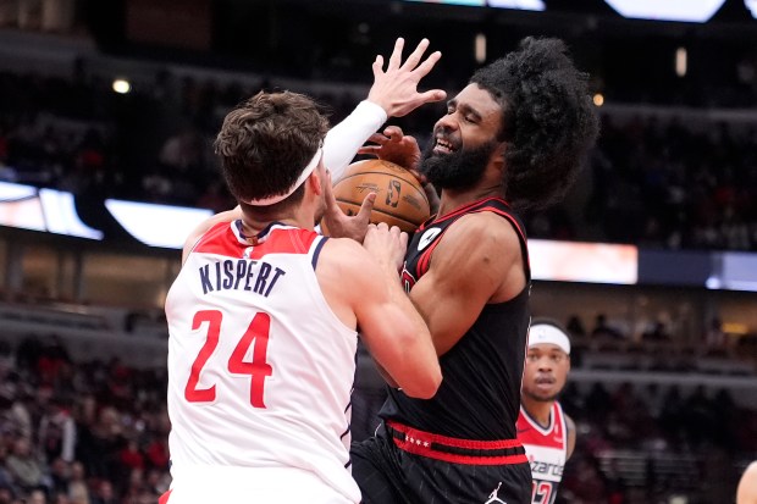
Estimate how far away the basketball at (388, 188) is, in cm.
444.1
